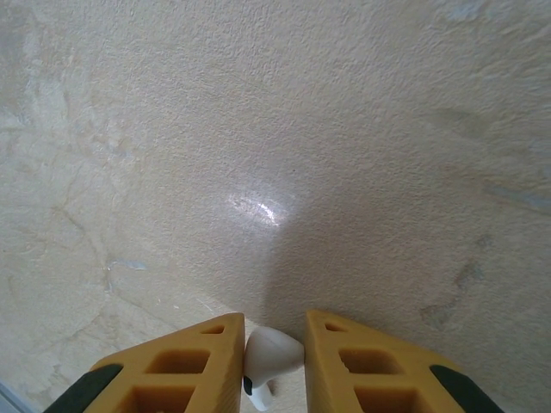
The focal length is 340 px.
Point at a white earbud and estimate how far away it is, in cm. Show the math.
Location: (274, 353)
Opposite edges: (244, 390), (287, 336)
Apparent size = sqrt((287 - 244)^2 + (390 - 336)^2) = 69 px
Physical size: about 1.9 cm
Distance from the camera = focal length * physical size / apparent size = 340 * 1.9 / 69 = 9.4 cm
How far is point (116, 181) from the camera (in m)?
0.11
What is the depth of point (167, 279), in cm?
11.4
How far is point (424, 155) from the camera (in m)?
0.07
